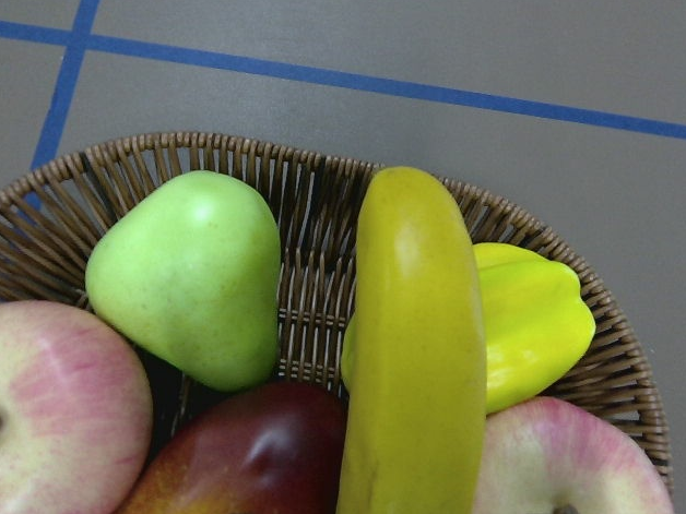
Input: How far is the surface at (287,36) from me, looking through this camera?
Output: 0.293 m
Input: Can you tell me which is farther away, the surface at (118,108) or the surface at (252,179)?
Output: the surface at (118,108)
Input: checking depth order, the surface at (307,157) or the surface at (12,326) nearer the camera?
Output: the surface at (12,326)
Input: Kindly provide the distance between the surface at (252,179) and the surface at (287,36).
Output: 0.113 m
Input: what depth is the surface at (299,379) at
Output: 0.234 m
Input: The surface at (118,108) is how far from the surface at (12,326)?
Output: 0.149 m
